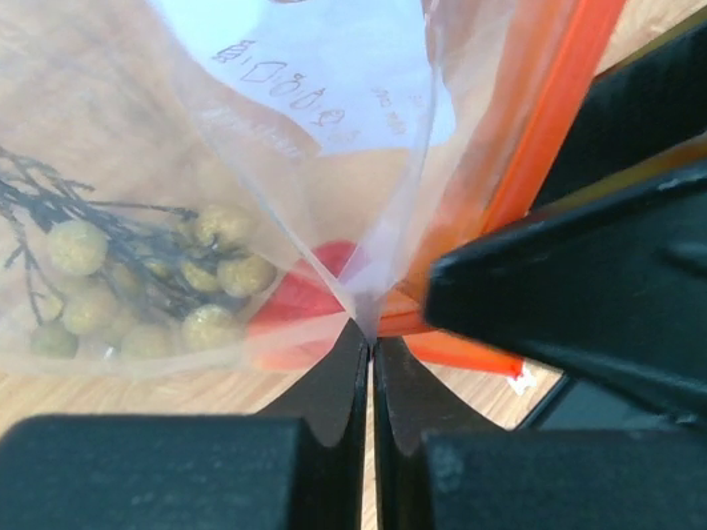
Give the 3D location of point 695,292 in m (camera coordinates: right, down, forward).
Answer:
(0.040, 0.003, 0.058)

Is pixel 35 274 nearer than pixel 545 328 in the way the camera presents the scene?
No

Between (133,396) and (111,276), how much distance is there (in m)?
0.070

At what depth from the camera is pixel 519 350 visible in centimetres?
7.0

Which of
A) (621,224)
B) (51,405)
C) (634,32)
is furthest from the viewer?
(634,32)

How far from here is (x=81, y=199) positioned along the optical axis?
31.8 cm

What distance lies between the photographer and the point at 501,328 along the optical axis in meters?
0.070

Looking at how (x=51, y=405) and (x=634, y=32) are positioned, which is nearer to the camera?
(x=51, y=405)

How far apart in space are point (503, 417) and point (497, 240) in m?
0.289

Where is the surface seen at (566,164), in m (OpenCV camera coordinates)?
(0.047, -0.022, 0.113)

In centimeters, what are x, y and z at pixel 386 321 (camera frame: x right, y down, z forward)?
(0.8, 1.4, 12.6)

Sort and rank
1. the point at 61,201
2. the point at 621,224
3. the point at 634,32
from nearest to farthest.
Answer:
the point at 621,224 → the point at 61,201 → the point at 634,32

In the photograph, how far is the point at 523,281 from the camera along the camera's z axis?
0.066 metres

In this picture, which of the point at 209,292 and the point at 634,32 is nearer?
the point at 209,292

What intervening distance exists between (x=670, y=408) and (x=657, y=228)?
28mm

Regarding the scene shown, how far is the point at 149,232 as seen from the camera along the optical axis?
12.49 inches

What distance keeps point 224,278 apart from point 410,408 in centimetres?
24.8

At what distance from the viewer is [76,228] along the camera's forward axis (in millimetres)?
309

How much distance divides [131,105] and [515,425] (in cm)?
32.1

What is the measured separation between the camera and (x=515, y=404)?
13.04 inches

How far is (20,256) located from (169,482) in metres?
0.327

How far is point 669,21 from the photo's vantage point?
0.404m

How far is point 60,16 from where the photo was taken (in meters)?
0.343
